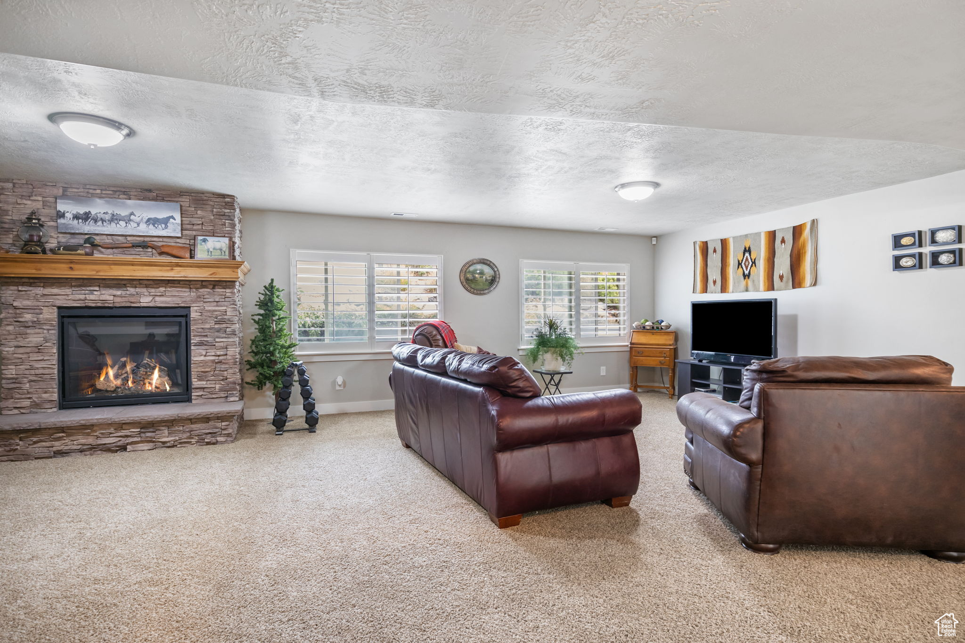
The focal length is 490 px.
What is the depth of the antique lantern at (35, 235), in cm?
411.7
